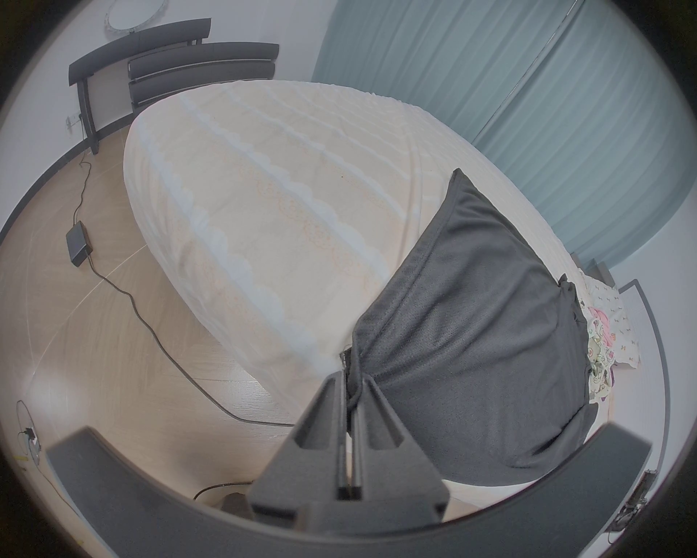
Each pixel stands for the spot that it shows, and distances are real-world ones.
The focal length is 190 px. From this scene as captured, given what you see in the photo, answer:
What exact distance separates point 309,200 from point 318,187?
0.021 metres

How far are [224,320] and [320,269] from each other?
0.266 ft

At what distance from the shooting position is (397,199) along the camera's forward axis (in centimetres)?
18.8

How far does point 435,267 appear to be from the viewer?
0.150 metres

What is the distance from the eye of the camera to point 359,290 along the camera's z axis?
4.91 inches

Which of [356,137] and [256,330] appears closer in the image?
[256,330]

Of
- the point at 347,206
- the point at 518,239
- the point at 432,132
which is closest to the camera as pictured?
the point at 347,206

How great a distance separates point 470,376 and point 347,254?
0.137 metres

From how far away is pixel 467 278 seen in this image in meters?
0.159

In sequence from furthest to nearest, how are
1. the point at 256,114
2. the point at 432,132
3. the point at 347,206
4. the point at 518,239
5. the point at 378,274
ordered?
the point at 432,132 → the point at 518,239 → the point at 256,114 → the point at 347,206 → the point at 378,274

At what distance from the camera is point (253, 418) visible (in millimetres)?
358

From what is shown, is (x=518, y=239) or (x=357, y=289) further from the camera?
(x=518, y=239)

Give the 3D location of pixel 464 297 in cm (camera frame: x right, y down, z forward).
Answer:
(10.1, 1.7, 14.8)

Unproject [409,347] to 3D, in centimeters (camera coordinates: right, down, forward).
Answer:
(4.0, 4.5, 11.6)

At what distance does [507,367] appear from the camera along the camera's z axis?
14.0cm

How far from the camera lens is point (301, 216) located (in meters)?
0.135

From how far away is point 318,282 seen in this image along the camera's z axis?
0.390ft

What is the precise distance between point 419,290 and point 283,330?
0.098 m

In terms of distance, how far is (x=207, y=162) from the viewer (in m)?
0.131

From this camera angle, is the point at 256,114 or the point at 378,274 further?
the point at 256,114

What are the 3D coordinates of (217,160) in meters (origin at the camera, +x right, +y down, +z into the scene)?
(-0.121, -0.109, 0.135)

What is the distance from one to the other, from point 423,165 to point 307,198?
9.26 inches

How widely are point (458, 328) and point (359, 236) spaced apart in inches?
4.19
